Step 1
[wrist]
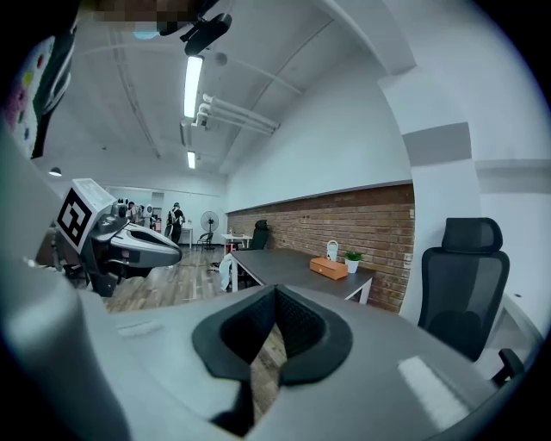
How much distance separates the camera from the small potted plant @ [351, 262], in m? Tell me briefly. Estimated at 0.88m.
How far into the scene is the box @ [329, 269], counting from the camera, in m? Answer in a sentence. Its depth is about 0.82m.
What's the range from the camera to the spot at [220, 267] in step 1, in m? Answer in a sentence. It's about 2.15m away.
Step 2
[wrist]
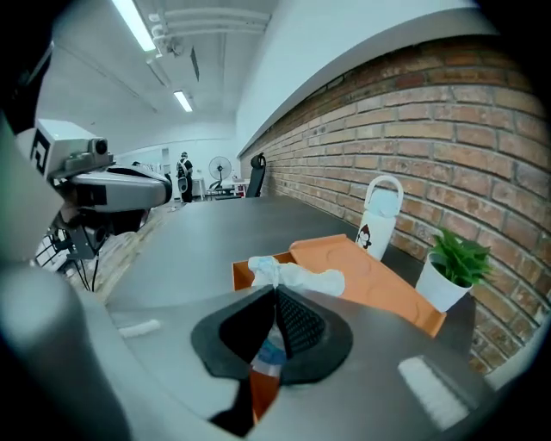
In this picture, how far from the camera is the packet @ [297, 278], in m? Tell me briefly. About 0.11m from the camera.
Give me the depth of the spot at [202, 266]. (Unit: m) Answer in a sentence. That's 0.29m.
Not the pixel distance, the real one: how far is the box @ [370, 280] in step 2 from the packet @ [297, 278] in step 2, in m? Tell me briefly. 0.15m
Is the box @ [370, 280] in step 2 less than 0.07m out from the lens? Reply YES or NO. NO
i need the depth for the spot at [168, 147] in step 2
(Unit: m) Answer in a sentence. It's about 3.54m away.
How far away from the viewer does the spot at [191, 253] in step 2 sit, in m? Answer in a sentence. I'd estimate 0.34m.
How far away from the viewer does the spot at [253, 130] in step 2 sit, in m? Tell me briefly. Around 1.51m.
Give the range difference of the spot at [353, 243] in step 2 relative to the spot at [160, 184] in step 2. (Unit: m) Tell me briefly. 0.16m more distance.
